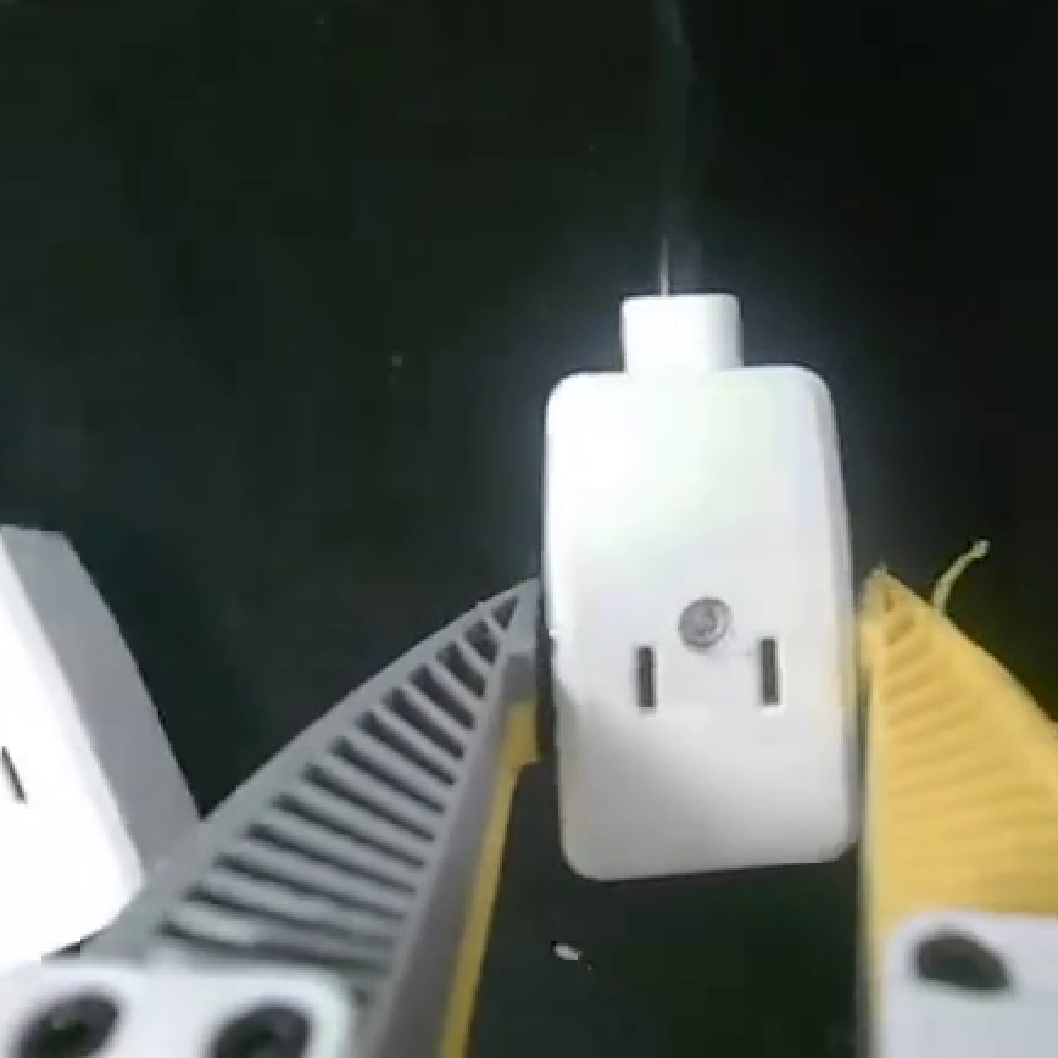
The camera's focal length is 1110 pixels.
Q1. Does the white outlet socket measure wider than 1.3 centimetres across? Write 1 for yes and 0 for no.
A1. 1

Q2. Measure the white outlet socket for me, longest side. Answer in centimetres. Number only.
A2. 6.1

Q3. What is the distance between the camera and the white outlet socket (centimetres)? Number only.
A3. 11.9

